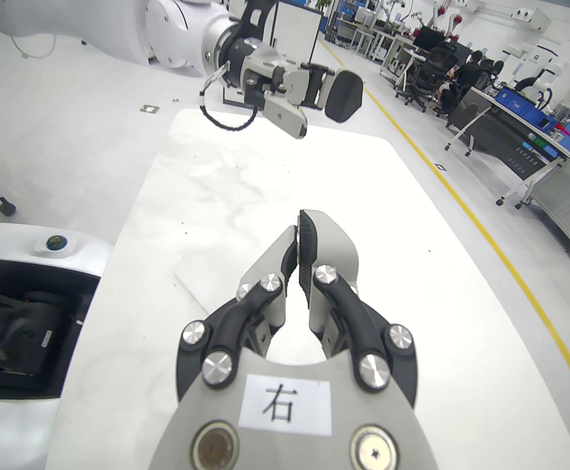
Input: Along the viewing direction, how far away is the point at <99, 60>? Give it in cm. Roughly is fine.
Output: 262 cm
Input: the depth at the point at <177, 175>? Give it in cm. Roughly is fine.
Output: 38 cm
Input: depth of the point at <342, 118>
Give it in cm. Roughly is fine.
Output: 27 cm
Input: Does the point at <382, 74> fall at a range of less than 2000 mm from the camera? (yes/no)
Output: no
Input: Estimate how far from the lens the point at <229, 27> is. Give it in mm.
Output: 221 mm
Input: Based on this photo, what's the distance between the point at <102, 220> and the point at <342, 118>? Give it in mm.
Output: 1490 mm
